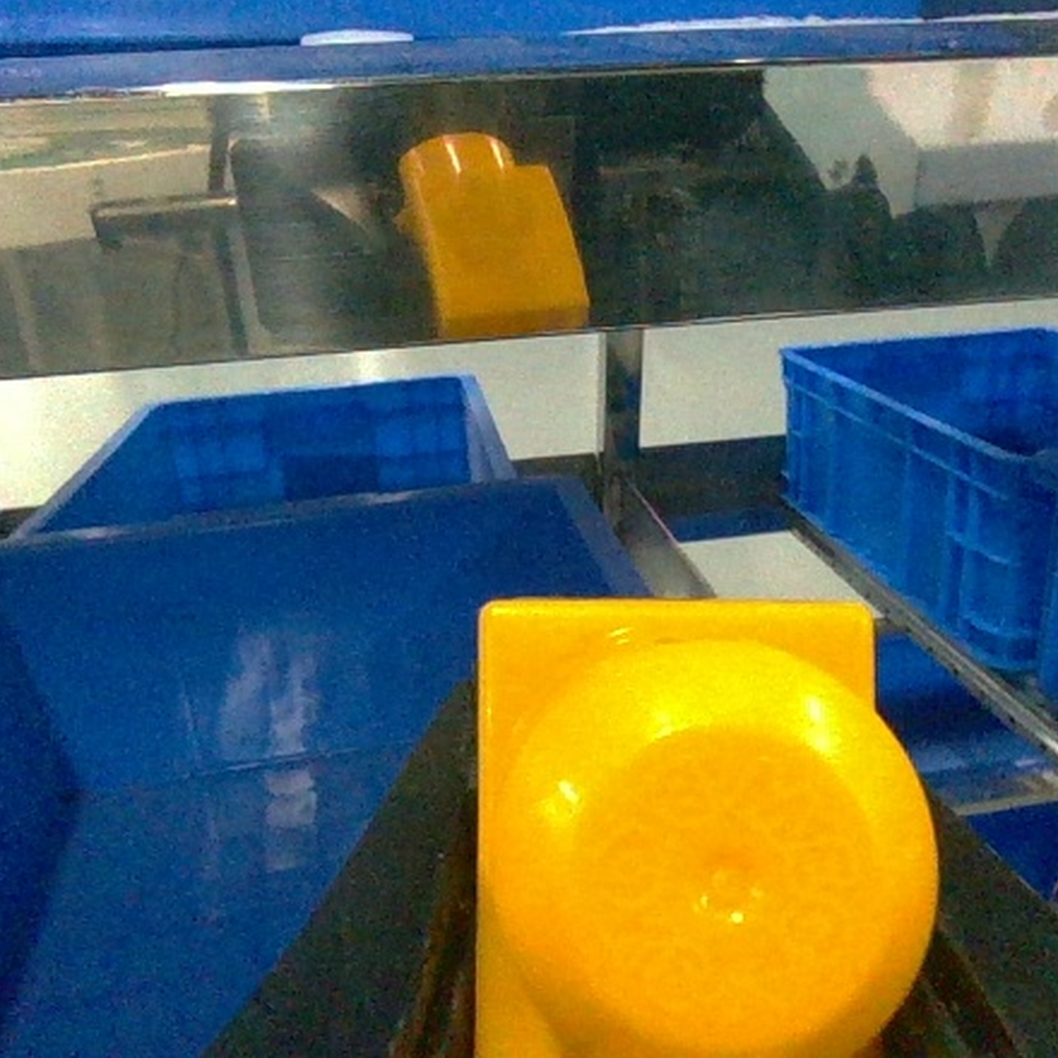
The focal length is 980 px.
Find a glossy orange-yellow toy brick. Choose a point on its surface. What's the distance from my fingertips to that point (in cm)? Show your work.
Where the fingertips would meet: pixel (631, 722), depth: about 10.0 cm
Glossy orange-yellow toy brick: pixel (684, 828), depth: about 6.2 cm
Ahead = object depth - fingertip depth = 6.2 - 10.0 = -3.8 cm
Right of the fingertips: about 0.0 cm
Down from the fingertips: about -0.2 cm
Straight-line distance = sqrt(ahead^2 + right^2 + down^2) = sqrt((-3.8)^2 + 0.0^2 + (-0.2)^2) = 3.8 cm
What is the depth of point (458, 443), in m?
0.986
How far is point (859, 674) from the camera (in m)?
0.077
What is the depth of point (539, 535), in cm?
58.0
